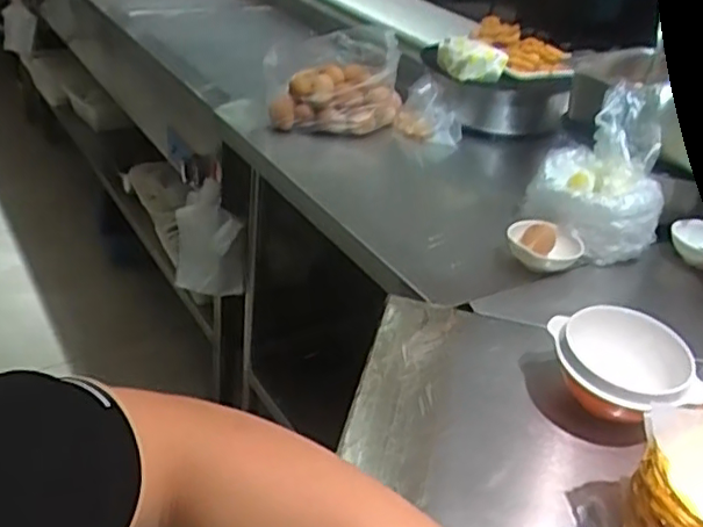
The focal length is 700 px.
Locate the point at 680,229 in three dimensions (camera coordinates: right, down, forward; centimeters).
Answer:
(48.0, -5.0, 101.7)

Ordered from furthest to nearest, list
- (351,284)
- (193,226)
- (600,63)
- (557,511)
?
(351,284) → (193,226) → (600,63) → (557,511)

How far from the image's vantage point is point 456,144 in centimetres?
129.9

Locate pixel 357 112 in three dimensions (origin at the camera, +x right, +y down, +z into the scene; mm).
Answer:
(10, -275, 1265)

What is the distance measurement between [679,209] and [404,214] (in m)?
0.544

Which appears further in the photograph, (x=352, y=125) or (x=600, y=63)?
(x=352, y=125)

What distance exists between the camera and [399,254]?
984 millimetres

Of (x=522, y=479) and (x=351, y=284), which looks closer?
(x=522, y=479)

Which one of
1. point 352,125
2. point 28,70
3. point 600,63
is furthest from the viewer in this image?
point 28,70

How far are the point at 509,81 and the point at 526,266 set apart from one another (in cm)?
52.0

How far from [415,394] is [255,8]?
1546 millimetres

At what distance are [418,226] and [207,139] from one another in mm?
471

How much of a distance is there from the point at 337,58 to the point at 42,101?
68.86 inches

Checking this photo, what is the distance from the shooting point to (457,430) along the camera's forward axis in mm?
694

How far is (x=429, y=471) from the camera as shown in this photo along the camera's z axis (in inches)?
25.26

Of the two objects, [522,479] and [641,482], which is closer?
[641,482]

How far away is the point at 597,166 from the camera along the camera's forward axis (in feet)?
3.341

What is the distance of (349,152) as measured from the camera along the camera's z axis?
132.9cm

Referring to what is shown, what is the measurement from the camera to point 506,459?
0.667 metres

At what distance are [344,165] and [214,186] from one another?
11.13 inches

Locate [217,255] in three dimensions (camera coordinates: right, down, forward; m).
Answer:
(-0.274, -0.016, 1.431)

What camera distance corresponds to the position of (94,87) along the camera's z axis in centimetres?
232.3

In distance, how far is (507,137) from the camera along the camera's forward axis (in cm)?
136.2
